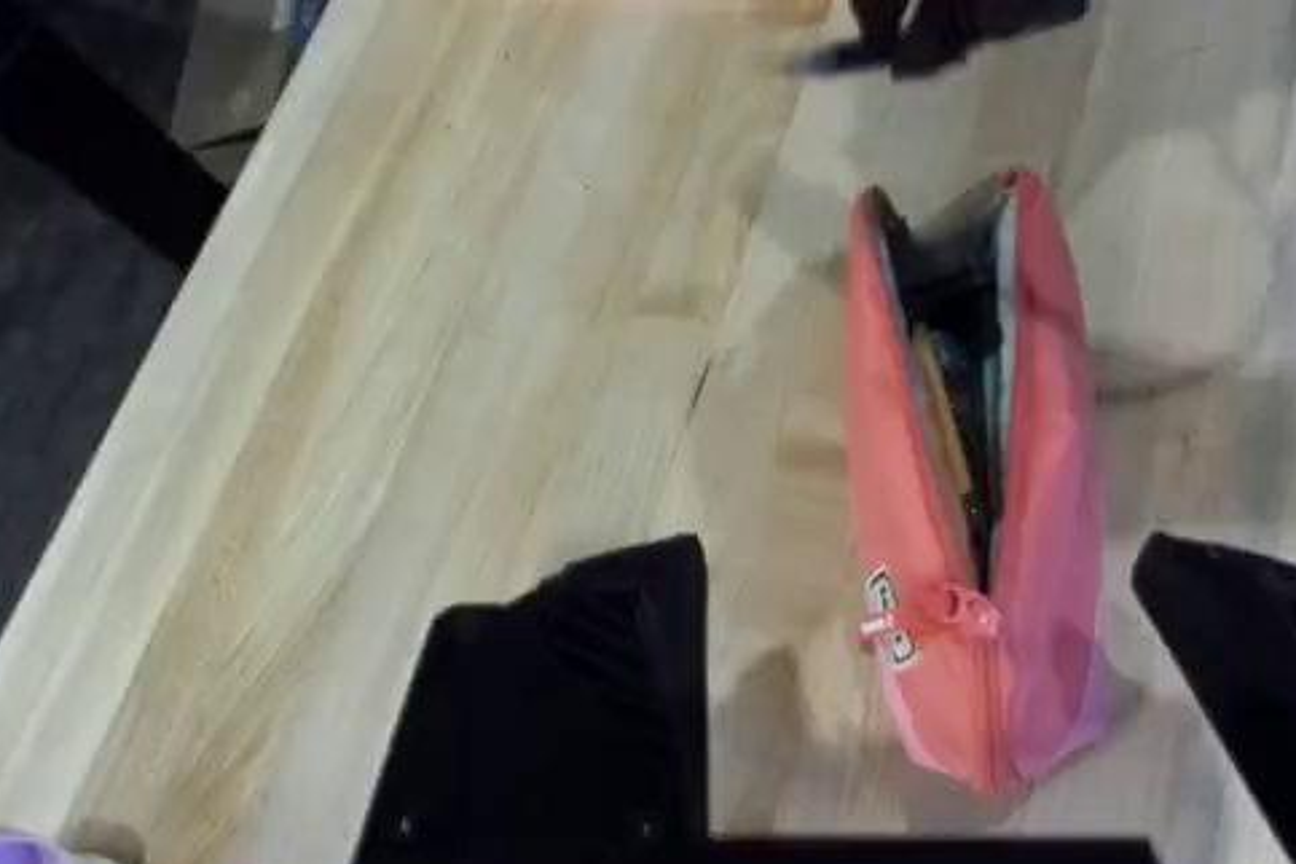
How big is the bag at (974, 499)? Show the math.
Physical span ≈ 24.1 cm
Edge pixels: (958, 205), (992, 797)
Span in pixels = √((992 - 958)² + (797 - 205)²) = 593 px
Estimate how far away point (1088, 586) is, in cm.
35.7
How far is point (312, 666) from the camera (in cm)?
45.7
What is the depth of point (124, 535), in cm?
50.7
